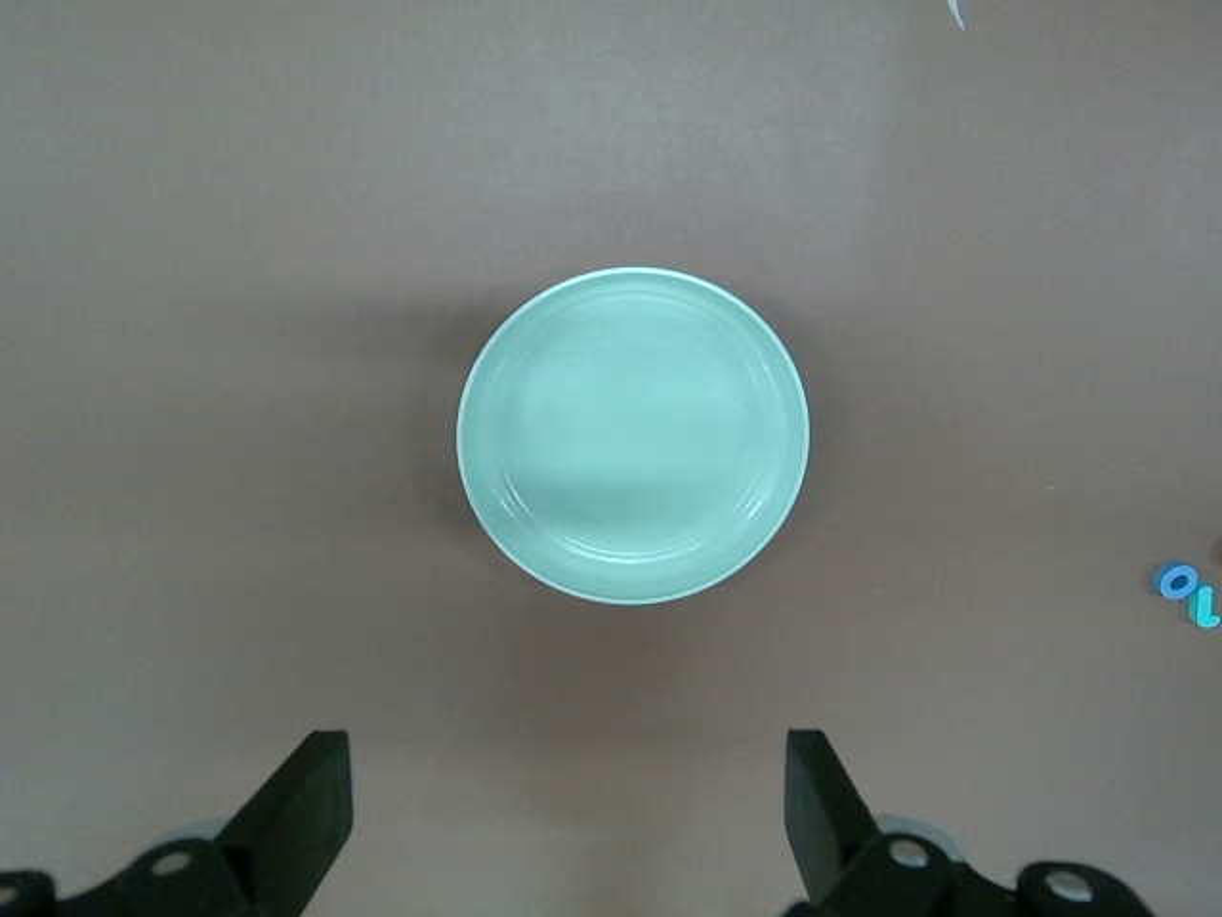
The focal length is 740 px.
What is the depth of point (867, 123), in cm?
38.9
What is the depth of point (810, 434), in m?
0.443
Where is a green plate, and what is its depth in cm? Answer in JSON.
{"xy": [634, 421], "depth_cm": 43.3}
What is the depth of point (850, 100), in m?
0.385
